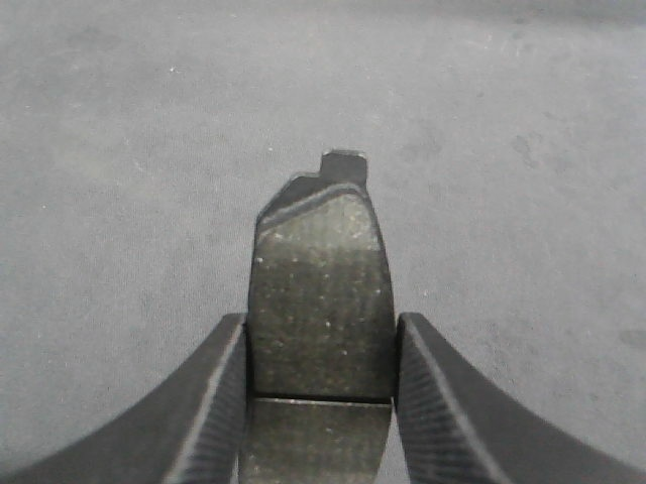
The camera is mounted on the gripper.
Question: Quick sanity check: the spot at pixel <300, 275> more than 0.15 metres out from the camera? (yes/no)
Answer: No

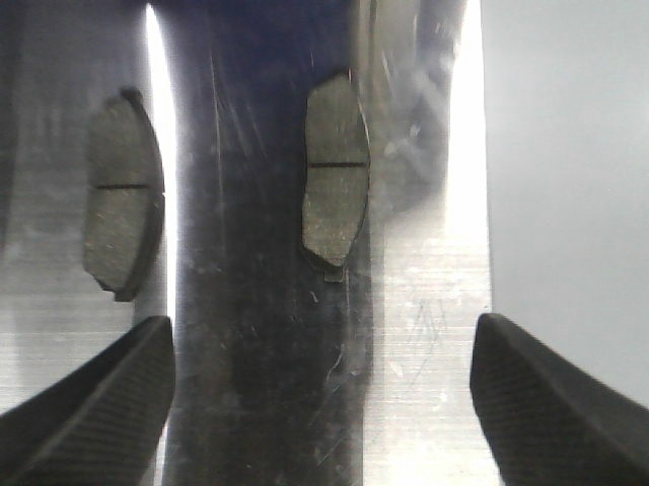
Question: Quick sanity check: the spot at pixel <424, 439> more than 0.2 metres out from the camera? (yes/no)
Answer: Yes

